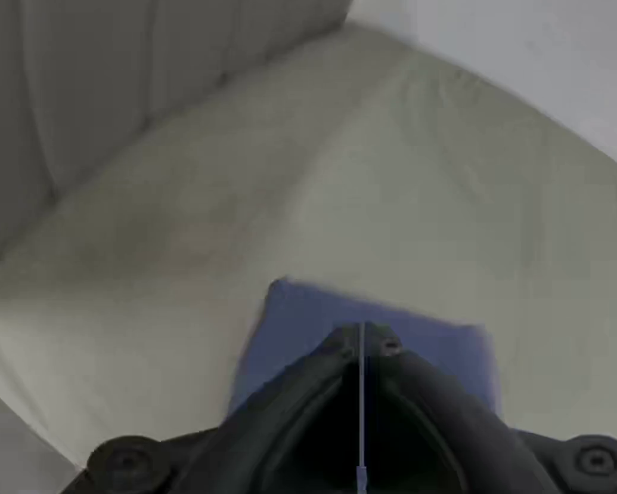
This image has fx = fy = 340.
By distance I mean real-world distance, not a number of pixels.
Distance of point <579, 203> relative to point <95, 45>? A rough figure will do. ~80 centimeters
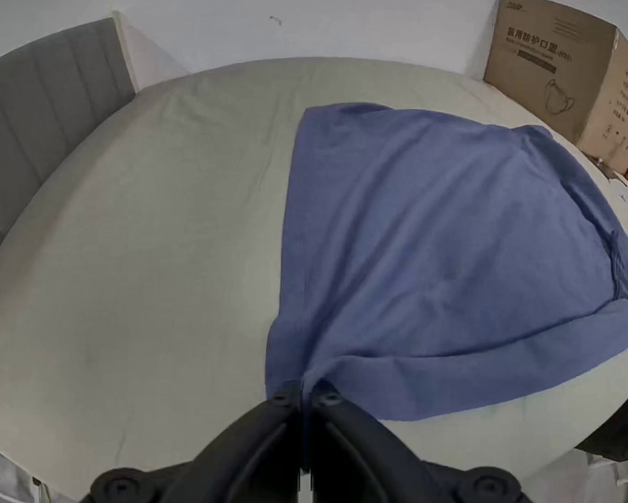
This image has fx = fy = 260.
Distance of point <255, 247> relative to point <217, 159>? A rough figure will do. ~18 centimeters
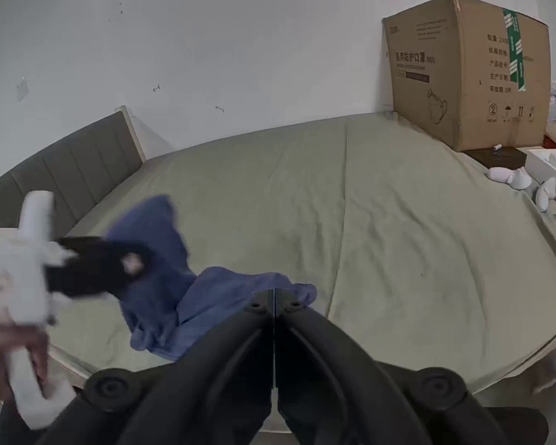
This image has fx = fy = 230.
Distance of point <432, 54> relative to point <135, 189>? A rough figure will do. ~129 centimeters
